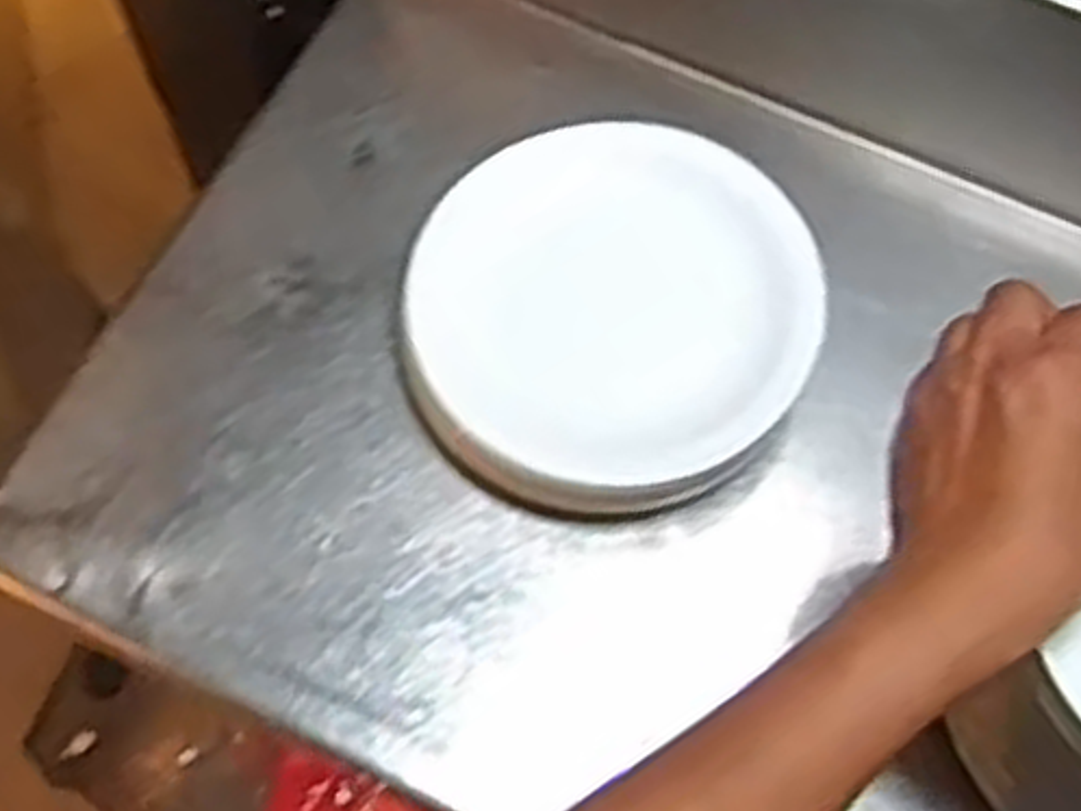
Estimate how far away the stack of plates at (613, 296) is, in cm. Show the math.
Edges: (396, 312), (829, 312)
Real span ≈ 20.6 cm
Span in pixels = 829 − 396 = 433 px
Focal length ≈ 1590 px
Distance from the camera = focal length × real span ÷ span in pixels = 1590 × 20.6 ÷ 433 = 75.6 cm
